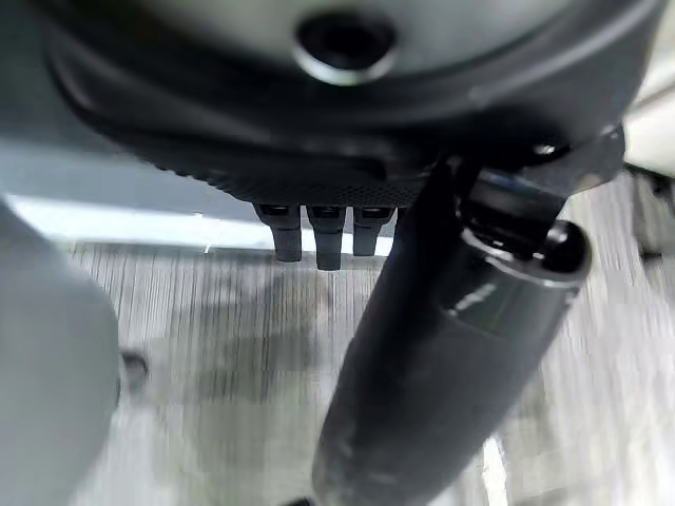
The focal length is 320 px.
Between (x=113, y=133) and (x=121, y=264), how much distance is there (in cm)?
63.2

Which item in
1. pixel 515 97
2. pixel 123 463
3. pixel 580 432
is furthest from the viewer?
pixel 580 432

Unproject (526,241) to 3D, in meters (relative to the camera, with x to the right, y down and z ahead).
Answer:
(0.034, -0.005, 0.061)

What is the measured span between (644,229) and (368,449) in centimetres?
130.1

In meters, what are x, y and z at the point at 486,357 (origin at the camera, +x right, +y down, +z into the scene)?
(0.028, 0.019, 0.067)

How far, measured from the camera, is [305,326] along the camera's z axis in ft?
2.173

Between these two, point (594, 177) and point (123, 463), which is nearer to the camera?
point (594, 177)

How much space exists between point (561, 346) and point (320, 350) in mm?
631

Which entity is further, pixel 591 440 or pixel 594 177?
pixel 591 440

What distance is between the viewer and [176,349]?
573mm

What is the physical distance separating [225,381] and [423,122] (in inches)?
24.96

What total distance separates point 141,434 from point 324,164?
64.9 centimetres

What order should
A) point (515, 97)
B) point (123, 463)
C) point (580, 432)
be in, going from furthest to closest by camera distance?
1. point (580, 432)
2. point (123, 463)
3. point (515, 97)

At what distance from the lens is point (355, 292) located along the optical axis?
2.269 feet

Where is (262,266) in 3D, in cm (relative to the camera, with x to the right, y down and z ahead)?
(-18.8, 0.1, 66.1)

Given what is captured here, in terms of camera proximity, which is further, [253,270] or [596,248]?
[596,248]

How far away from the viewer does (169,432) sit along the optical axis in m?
0.542

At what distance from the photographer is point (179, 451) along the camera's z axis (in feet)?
1.777

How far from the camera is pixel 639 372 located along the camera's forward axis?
879 mm

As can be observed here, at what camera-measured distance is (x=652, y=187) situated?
1.052 metres

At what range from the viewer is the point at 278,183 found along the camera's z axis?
0.075 metres

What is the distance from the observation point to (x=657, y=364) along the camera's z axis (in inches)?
35.60

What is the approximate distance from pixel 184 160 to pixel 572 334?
3.319 feet
